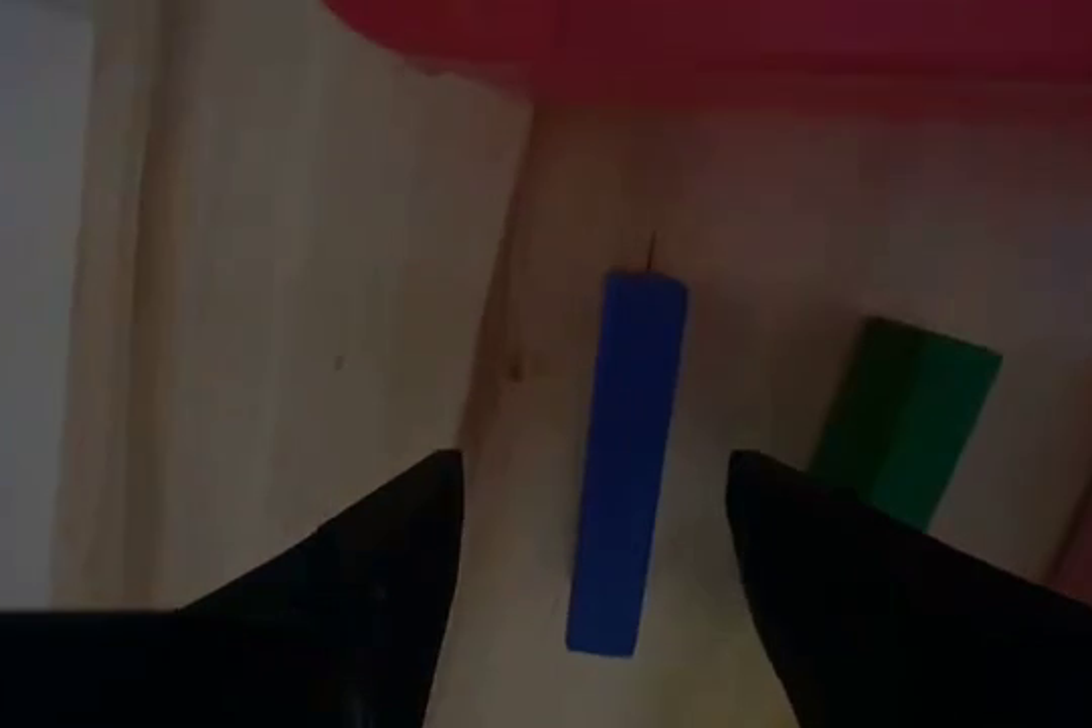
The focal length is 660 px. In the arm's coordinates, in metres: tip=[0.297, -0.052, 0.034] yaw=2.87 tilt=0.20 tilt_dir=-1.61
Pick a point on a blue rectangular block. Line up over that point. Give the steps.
Blue rectangular block: at (625, 464)
Spot straight below the gripper: (594, 445)
Gap right in the image: about 0.006 m
Gap up in the image: about -0.003 m
Image right, in the arm's axes = (cos(yaw), sin(yaw)) = (cos(2.87), sin(2.87)) = (-0.963, 0.268)
Image up, in the arm's axes = (-sin(yaw), cos(yaw)) = (-0.268, -0.963)
Move = gap right * image right + gap up * image up = 0.006 * (-0.963, 0.268) + (-0.003) * (-0.268, -0.963) = (-0.005, 0.004) m
Target = tip + move = (0.297, -0.052) + (-0.005, 0.004) = (0.292, -0.048) m
Distance to move = sqrt((-0.005)^2 + 0.004^2) = 0.006 m
Lined up already (within 0.02 m)? 0.006 < 0.02, so yes
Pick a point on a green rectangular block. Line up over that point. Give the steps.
Green rectangular block: at (906, 421)
Spot straight below the gripper: (594, 445)
Gap right in the image: about 0.061 m
Gap up in the image: about 0.005 m
Image right, in the arm's axes = (cos(yaw), sin(yaw)) = (cos(2.87), sin(2.87)) = (-0.963, 0.268)
Image up, in the arm's axes = (-sin(yaw), cos(yaw)) = (-0.268, -0.963)
Move = gap right * image right + gap up * image up = 0.061 * (-0.963, 0.268) + 0.005 * (-0.268, -0.963) = (-0.060, 0.012) m
Target = tip + move = (0.297, -0.052) + (-0.060, 0.012) = (0.237, -0.040) m
Distance to move = sqrt((-0.060)^2 + 0.012^2) = 0.061 m
Lined up already (within 0.02 m)? 0.061 >= 0.02, so no
